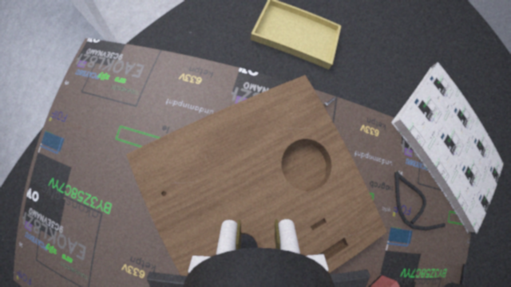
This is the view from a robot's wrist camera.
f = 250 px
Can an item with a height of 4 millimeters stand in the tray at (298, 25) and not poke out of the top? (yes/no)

Yes

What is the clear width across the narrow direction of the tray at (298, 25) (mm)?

64 millimeters

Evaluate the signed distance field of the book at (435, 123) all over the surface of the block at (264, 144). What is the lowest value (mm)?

87 millimeters

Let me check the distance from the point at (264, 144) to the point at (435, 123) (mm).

230 millimeters

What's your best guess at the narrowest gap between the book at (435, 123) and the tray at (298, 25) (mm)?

102 millimeters

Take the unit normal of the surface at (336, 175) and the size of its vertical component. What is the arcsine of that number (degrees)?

90 deg

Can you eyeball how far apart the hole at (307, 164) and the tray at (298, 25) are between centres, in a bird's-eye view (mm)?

167 millimeters

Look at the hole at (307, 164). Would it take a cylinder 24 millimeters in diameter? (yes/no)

Yes

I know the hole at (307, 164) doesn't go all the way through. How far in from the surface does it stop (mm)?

15 millimeters

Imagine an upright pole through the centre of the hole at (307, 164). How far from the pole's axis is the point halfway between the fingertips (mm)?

75 millimeters

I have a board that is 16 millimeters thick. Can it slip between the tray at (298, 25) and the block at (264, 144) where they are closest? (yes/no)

Yes

